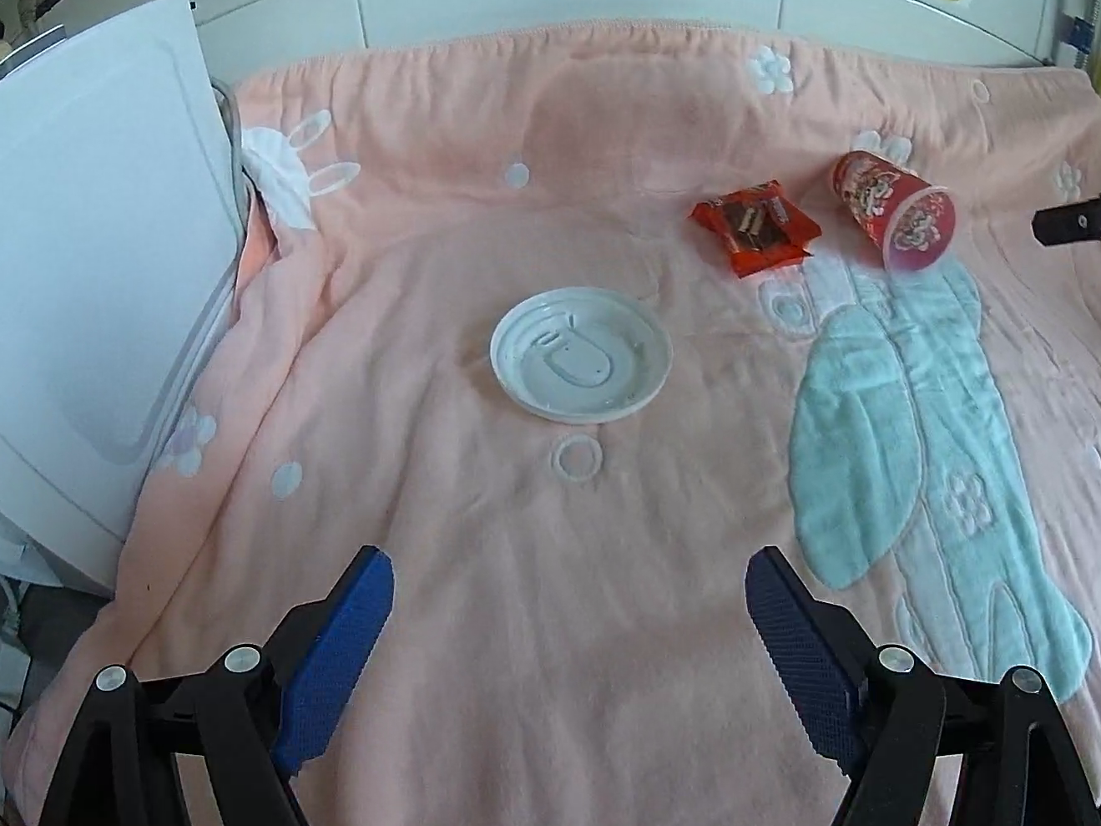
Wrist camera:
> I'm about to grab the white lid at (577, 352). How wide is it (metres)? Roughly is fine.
approx. 0.10 meters
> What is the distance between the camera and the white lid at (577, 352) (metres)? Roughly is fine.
approx. 0.28 meters
